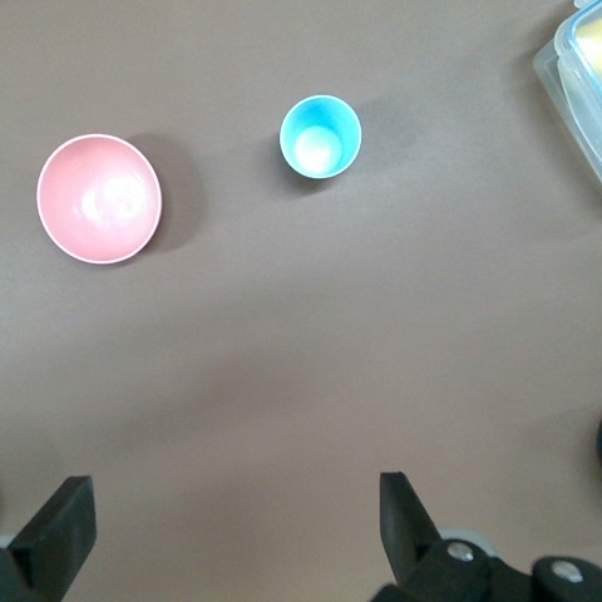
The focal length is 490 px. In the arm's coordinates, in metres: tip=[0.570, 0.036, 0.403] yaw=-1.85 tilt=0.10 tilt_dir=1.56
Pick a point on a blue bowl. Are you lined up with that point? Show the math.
Blue bowl: at (320, 132)
Where the gripper would land: (291, 304)
Gap right in the picture ≈ 0.033 m
Gap up in the picture ≈ 0.190 m
Picture right, in the arm's axes = (cos(yaw), sin(yaw)) = (cos(-1.85), sin(-1.85)) = (-0.276, -0.961)
Picture up, in the arm's axes = (-sin(yaw), cos(yaw)) = (0.961, -0.276)
Move = gap right × picture right + gap up × picture up = 0.033 × (-0.276, -0.961) + 0.190 × (0.961, -0.276) = (0.173, -0.084) m
Goal = tip + move = (0.570, 0.036) + (0.173, -0.084) = (0.743, -0.048) m
Length of the move = √(0.173² + (-0.084)²) = 0.192 m
Lined up (within 0.02 m)? 0.192 ≥ 0.02, so no
